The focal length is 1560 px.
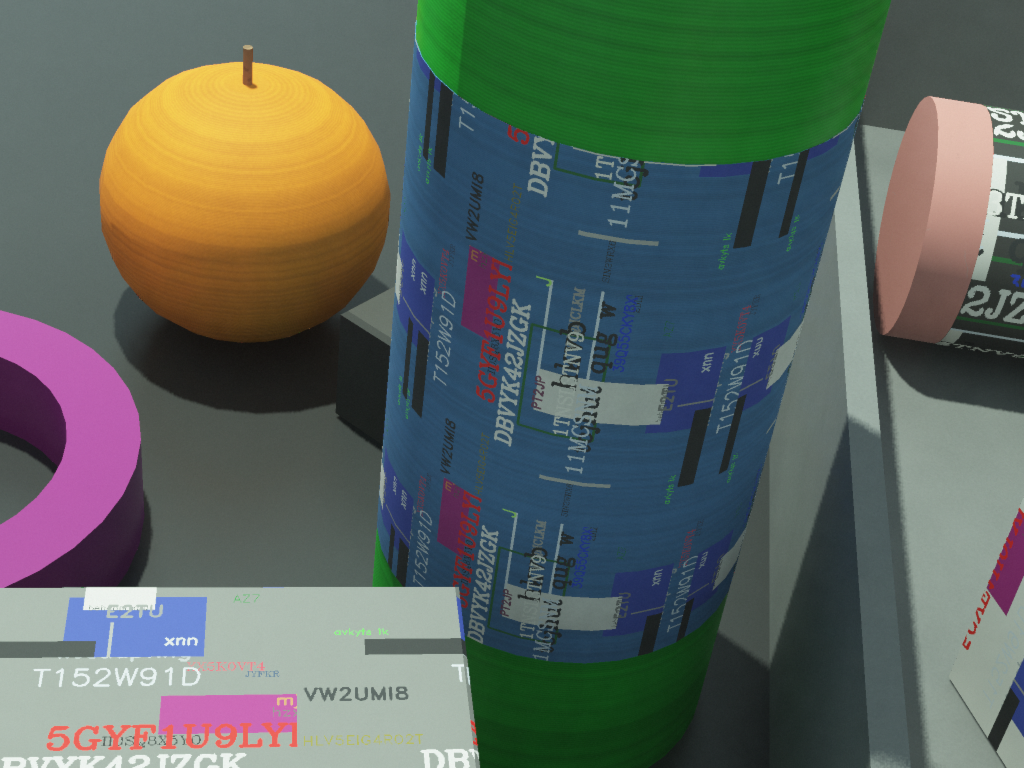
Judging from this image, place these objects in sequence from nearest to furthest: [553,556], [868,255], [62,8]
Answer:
[553,556], [868,255], [62,8]

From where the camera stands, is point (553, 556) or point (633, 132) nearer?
point (633, 132)

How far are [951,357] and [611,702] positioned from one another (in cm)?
20.0

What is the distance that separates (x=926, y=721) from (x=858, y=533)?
0.08m

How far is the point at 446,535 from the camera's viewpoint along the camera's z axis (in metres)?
0.29

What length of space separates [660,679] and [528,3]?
14.7 cm

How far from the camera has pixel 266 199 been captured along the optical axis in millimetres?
388

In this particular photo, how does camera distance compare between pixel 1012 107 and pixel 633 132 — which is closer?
pixel 633 132

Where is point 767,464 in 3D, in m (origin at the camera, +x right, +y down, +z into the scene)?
(0.068, 0.021, 0.418)

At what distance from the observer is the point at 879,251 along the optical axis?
1.586ft

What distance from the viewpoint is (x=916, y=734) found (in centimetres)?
34.5

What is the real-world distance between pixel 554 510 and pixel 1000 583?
0.12m

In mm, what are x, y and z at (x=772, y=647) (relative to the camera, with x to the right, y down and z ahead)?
(60, 61, 360)

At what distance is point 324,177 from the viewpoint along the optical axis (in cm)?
39.6

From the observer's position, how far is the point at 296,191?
15.40 inches

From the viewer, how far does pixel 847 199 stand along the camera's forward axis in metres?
0.38

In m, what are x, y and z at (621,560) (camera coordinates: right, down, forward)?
(0.020, 0.032, 0.285)

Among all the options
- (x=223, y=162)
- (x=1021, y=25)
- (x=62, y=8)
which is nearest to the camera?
(x=223, y=162)

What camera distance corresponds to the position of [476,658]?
0.30 m

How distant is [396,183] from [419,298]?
245 mm

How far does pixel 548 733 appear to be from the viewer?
313mm

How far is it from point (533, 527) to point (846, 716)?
6.3 centimetres

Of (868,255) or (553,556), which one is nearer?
(553,556)
